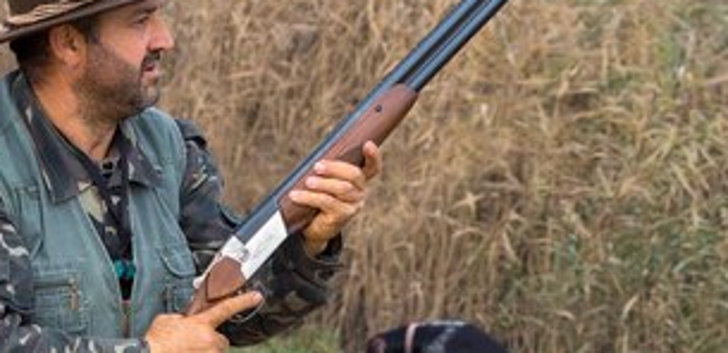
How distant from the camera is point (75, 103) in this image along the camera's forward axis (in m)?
3.09

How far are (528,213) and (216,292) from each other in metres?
5.54

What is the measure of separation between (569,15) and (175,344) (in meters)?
6.09

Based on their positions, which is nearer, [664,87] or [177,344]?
[177,344]

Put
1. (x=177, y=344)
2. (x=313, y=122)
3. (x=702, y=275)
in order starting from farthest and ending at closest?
(x=313, y=122) → (x=702, y=275) → (x=177, y=344)

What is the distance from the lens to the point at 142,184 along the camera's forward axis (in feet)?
10.3

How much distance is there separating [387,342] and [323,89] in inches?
66.2

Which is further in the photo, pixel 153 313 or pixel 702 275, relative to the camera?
pixel 702 275

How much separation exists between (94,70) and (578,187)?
5.39 metres

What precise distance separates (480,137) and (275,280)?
538 cm

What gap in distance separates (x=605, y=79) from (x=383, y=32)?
46.7 inches

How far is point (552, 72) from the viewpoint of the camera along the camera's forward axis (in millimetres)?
8695

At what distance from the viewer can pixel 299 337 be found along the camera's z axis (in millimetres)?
9072

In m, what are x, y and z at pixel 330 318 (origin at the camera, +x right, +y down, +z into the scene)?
(-0.15, 0.62, 9.22)

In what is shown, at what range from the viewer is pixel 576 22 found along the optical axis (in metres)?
9.01

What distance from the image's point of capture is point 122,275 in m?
3.09

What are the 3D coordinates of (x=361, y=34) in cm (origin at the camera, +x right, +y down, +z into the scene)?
(-1, -63, 945)

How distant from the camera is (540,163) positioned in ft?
27.8

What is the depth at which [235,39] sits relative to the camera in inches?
381

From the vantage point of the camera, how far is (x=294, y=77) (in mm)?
9560

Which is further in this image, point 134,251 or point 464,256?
point 464,256

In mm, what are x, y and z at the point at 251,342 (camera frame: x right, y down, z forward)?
(-177, 261, 3339)

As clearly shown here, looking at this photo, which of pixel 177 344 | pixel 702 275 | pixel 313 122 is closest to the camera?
pixel 177 344
